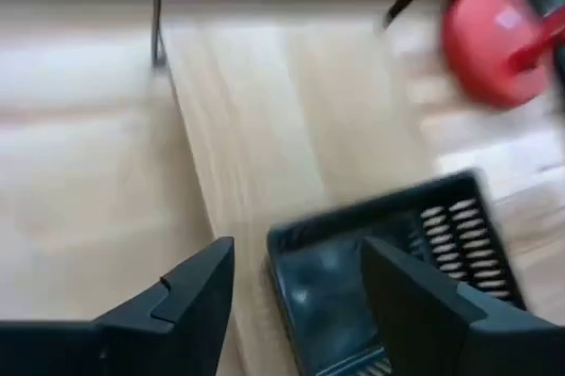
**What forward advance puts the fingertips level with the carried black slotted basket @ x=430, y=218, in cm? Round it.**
Around 15 cm

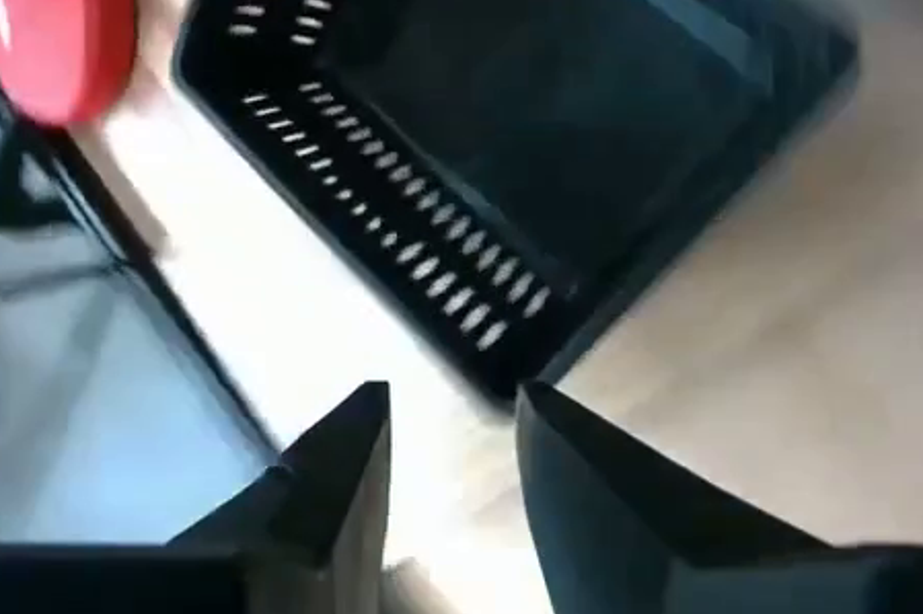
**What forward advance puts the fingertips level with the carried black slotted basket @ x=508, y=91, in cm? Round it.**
Around 13 cm

